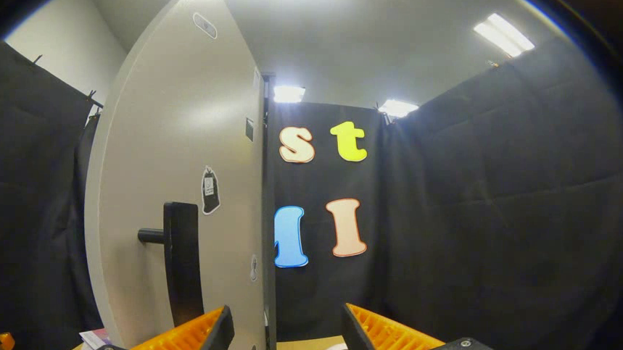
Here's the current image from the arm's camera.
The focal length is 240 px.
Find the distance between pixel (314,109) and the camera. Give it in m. 1.302 metres
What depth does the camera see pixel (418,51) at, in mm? 1998 millimetres
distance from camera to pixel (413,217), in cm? 98.1 centimetres
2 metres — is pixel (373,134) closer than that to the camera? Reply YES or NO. YES
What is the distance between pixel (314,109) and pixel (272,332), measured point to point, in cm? 123.7 centimetres
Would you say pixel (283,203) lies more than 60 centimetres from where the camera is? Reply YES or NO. YES
